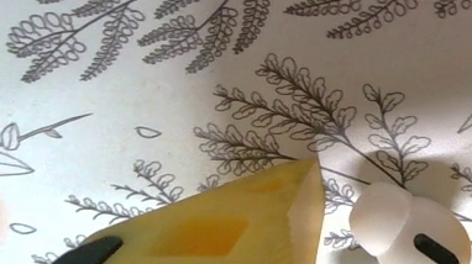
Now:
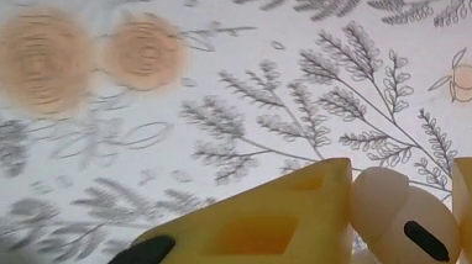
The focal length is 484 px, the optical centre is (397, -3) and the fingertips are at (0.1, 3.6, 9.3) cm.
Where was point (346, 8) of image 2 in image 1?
[247, 32]
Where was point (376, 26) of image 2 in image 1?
[320, 50]
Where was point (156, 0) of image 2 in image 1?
out of view
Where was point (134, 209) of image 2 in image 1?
out of view
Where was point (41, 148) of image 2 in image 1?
out of view
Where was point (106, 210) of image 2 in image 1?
out of view
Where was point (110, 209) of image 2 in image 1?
out of view
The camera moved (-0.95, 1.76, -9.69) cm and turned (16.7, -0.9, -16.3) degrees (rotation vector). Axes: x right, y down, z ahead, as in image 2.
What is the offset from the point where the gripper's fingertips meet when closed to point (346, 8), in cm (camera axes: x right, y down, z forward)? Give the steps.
Same point in image 1: (247, 32)
Lens distortion: small
Without the rotation = (247, 32) rotated by (-16.7, 0.9, 16.3) degrees = (223, 132)
Disparity in y = 132 - 8 = 124 px
Pixels from centre = 132 - (-3) = 135 px
Depth = (focal length · move down - pixels from centre · move ahead) / disparity = (484 · 1.76 - 135 · (-9.69)) / 124 = (851.84 - (-1308.15)) / 124 = 2159.99 / 124 = 17.4 cm
Right of the camera = (x - centre x) · depth / focal length = (346 - 397) · 17.4 / 484 = -1.8 cm
Down from the camera = (y - centre y) · depth / focal length = (8 - (-3)) · 17.4 / 484 = 0.4 cm
Offset = (right, down, depth) - fingertips = (-1.8, 0.4, 17.4) - (0.1, 3.6, 9.3) = (-1.9, -3.2, 8.1) cm
Would the fingertips close on that exact spot? no
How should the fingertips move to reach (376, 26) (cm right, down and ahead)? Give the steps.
Same point in image 1: (320, 50)
Lens distortion: small
Without the rotation = (320, 50) rotated by (-16.7, 0.9, 16.3) degrees = (289, 174)
Disparity in y = 174 - 26 = 148 px
Pixels from centre = 174 - (-3) = 177 px
Depth = (focal length · move down - pixels from centre · move ahead) / disparity = (484 · 1.76 - 177 · (-9.69)) / 148 = (851.84 - (-1715.13)) / 148 = 2566.97 / 148 = 17.3 cm
Right of the camera = (x - centre x) · depth / focal length = (376 - 397) · 17.3 / 484 = -0.8 cm
Down from the camera = (y - centre y) · depth / focal length = (26 - (-3)) · 17.3 / 484 = 1.0 cm
Offset = (right, down, depth) - fingertips = (-0.8, 1.0, 17.3) - (0.1, 3.6, 9.3) = (-0.9, -2.6, 8.0) cm
Would the fingertips close on that exact spot? no
